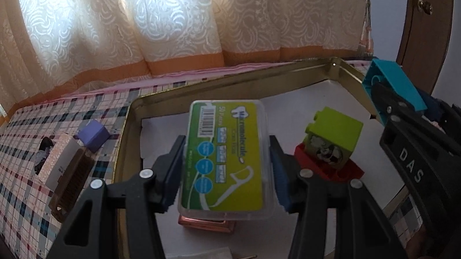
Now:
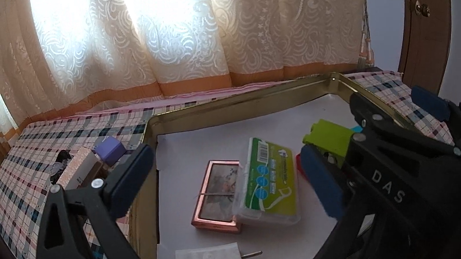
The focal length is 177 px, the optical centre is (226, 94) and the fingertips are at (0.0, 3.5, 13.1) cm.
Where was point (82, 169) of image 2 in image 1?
[63, 157]
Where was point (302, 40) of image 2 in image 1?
[302, 21]
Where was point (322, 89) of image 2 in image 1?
[321, 74]
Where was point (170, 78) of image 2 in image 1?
[158, 55]
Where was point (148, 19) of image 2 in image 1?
out of view
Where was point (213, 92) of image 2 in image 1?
[203, 71]
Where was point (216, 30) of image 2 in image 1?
[209, 5]
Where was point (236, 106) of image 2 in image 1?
[228, 88]
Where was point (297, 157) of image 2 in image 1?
[297, 147]
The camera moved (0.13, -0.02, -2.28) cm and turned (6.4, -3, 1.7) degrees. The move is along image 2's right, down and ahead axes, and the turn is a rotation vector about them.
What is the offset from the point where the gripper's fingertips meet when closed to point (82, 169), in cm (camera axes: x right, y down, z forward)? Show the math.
In image 1: (63, 157)
Lens distortion: large, but it has little effect on this depth
With the camera's turn undone = (63, 157) rotated by (-6.4, 3, -1.7) degrees = (74, 182)
Parallax in y = 182 − 169 = 13 px
Pixels from centre = 182 − 94 = 88 px
Depth = (focal length × move down − pixels from centre × move ahead) ÷ parallax = (177 × (-0.02) − 88 × (-2.28)) ÷ 13 = (-3.54 − (-200.64)) ÷ 13 = 197.1 ÷ 13 = 15.2 cm
Right of the camera ≈ -18.0 cm
Down from the camera ≈ 9.3 cm
From the fingertips = (right, down, depth) − fingertips = (-18.0, 9.3, 15.2) − (0.0, 3.5, 13.1) = (-18.0, 5.8, 2.1) cm
Would closing now pinch that exact spot? no
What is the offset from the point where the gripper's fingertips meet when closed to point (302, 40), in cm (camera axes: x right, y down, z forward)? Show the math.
In image 1: (302, 21)
Lens distortion: too large to triangulate
Depth ≈ 30.4 cm
Right of the camera ≈ 14.5 cm
Down from the camera ≈ -10.3 cm
From the fingertips = (right, down, depth) − fingertips = (14.5, -10.3, 30.4) − (0.0, 3.5, 13.1) = (14.5, -13.8, 17.3) cm
Would closing now pinch that exact spot? no
